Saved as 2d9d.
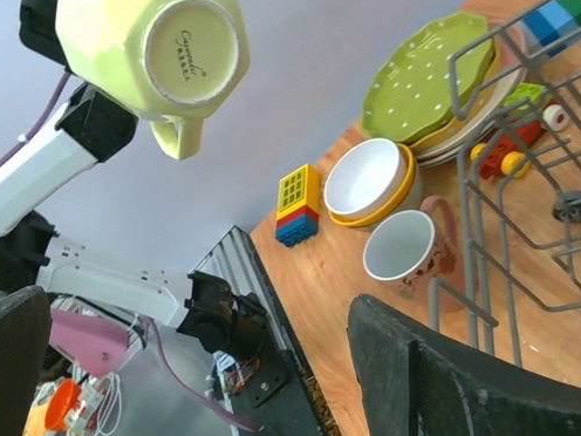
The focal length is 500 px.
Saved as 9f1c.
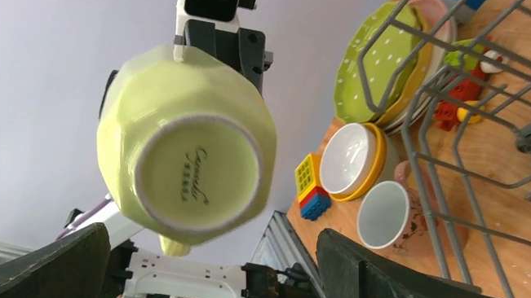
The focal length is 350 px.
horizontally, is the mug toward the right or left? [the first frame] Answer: left
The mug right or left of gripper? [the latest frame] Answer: right
